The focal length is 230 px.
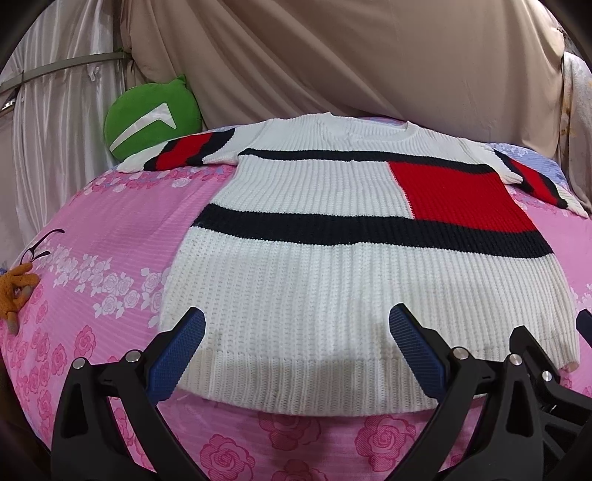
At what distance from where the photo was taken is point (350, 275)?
0.166m

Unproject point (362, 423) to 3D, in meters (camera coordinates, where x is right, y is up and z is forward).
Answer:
(0.038, -0.104, 0.095)

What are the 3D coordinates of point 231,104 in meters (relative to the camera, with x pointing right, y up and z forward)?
(-0.195, 0.416, 0.584)

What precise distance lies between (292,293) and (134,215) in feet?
0.920

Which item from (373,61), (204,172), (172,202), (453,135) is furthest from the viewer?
(453,135)

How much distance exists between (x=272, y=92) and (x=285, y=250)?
56.1 cm

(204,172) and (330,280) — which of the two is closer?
(330,280)

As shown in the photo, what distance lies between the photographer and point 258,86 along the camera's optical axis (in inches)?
21.08

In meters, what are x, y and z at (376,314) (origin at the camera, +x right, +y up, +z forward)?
(0.054, -0.049, 0.139)

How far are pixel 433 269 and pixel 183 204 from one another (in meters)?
0.302

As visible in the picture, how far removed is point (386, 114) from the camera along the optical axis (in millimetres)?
519

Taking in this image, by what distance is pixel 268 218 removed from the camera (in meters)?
0.225

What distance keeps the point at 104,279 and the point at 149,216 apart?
0.382 feet

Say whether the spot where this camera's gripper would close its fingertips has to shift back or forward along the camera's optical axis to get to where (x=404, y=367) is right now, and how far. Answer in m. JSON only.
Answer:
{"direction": "back", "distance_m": 0.020}

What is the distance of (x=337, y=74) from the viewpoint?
0.455 meters

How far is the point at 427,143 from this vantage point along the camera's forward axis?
0.370 metres

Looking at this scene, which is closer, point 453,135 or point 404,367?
point 404,367

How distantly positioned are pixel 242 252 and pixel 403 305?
135 mm

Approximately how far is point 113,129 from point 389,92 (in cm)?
84.0

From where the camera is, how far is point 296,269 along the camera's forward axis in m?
0.175

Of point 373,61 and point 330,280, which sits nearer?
point 330,280

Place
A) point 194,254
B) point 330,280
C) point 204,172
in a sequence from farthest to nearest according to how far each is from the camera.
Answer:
point 204,172 > point 194,254 > point 330,280

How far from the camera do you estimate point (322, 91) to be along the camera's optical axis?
1.733 ft

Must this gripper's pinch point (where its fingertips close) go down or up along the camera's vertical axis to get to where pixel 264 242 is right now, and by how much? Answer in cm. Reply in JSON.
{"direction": "up", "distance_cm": 3.3}

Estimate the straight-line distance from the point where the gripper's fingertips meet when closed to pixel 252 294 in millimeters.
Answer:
42

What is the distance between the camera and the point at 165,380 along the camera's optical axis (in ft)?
0.205

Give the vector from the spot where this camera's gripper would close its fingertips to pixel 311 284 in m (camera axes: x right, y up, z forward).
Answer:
(0.012, 0.003, 0.033)
